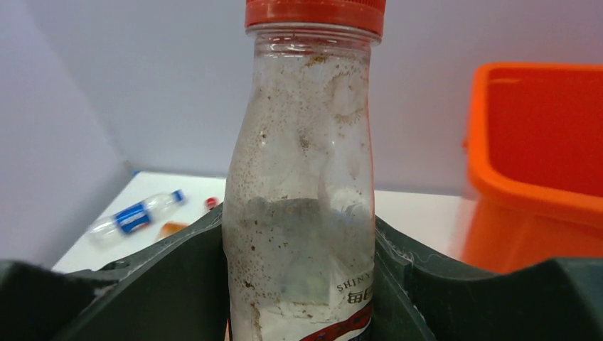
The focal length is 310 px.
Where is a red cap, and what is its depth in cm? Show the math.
Pixel: (350, 14)
Edge pixels: (245, 18), (383, 18)
Size in the image = 383 - 245 = 138 px
Physical size ≈ 3.7 cm
Depth = focal length · physical size / size in the image = 310 · 3.7 / 138 = 8.3 cm
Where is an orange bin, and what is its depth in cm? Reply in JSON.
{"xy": [535, 138], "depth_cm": 48.3}
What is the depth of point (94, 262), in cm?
72.8
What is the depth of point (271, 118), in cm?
8.4
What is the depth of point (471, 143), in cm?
31.8
